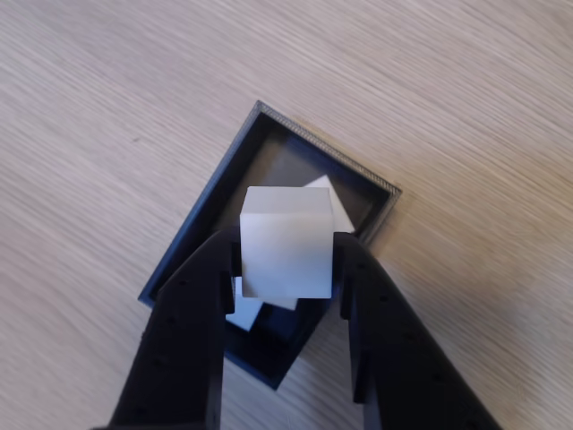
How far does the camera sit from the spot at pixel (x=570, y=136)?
16.1 centimetres
